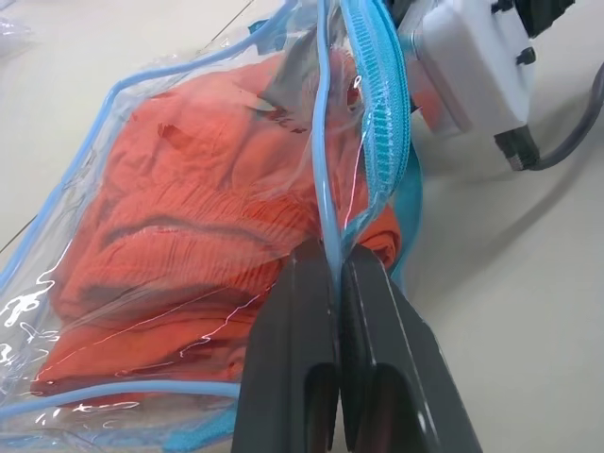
**The surface at <141, 339> — depth?**
114 mm, roughly.

**What's the distance to the surface at <123, 345> from the camera position?**
115 mm from the camera.

**closest to cam between the surface at <370, 37> and the surface at <196, 177>?**
The surface at <370, 37>, I think.

